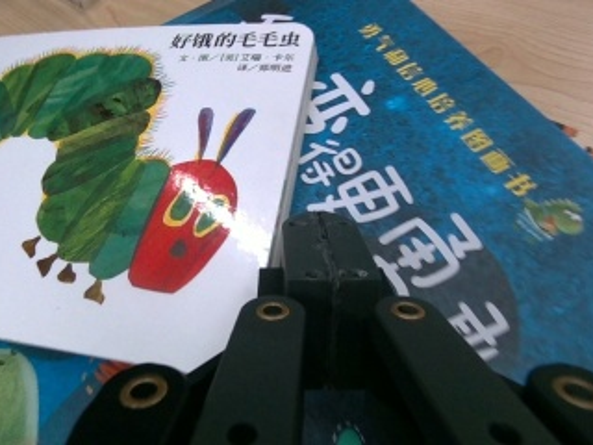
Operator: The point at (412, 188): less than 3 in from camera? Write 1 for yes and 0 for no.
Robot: 0
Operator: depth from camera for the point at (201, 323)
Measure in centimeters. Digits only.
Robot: 10.4
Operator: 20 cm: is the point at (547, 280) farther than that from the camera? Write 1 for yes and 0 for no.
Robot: 0
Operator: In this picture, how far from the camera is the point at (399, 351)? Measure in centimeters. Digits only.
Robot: 6.0
